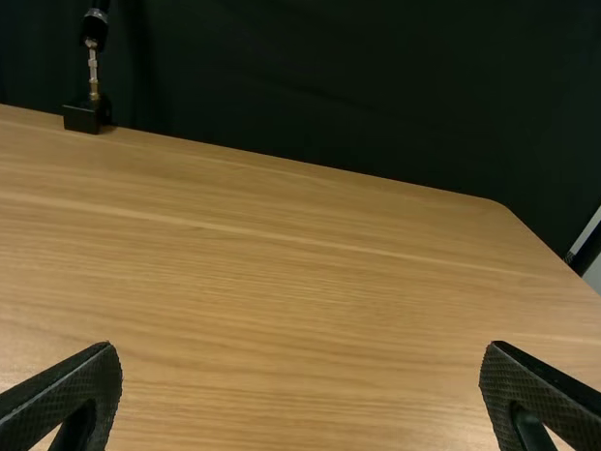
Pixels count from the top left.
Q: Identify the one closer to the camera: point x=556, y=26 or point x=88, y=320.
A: point x=88, y=320
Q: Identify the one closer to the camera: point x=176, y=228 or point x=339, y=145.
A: point x=176, y=228
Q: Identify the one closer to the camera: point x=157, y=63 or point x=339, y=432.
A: point x=339, y=432
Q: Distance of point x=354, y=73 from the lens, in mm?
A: 635
